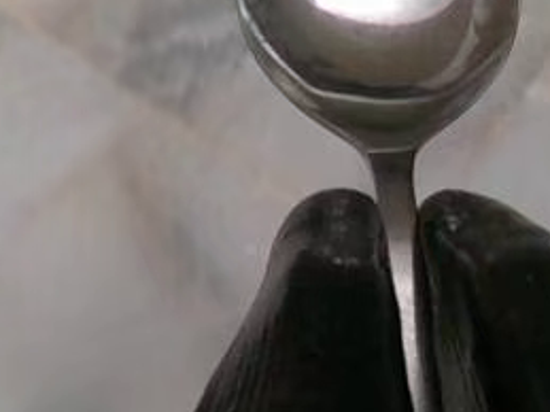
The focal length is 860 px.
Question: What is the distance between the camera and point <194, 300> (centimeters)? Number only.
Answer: 69

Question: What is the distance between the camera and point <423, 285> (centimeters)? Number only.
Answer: 8

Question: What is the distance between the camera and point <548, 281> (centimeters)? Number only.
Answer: 7

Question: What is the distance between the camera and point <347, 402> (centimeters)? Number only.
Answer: 6

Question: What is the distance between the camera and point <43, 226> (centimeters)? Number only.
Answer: 71

